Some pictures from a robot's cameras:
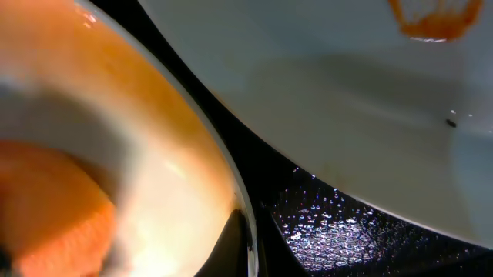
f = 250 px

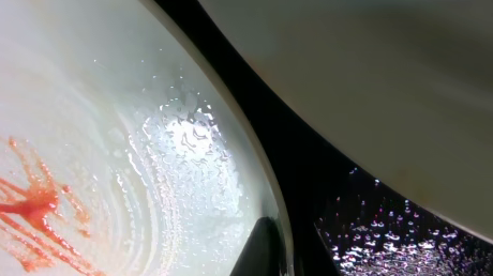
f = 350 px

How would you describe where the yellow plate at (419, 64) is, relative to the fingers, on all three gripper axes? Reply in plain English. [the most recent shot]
The three-part move needed to put the fingertips on the yellow plate at (419, 64) is 3.0 centimeters to the right, 5.1 centimeters up and 0.3 centimeters back.
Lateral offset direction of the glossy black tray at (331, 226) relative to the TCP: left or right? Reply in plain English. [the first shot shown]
To grasp the glossy black tray at (331, 226), the jaws have to slide right.
